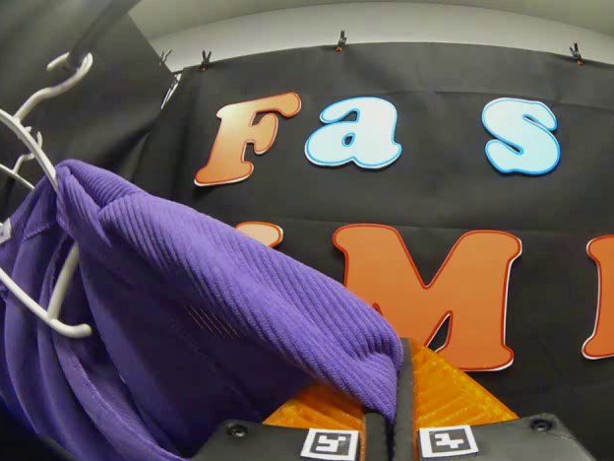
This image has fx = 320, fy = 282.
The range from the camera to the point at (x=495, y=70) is 0.38 m.
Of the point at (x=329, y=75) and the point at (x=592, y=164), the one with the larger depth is the point at (x=329, y=75).
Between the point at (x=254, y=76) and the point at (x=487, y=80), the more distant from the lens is the point at (x=254, y=76).
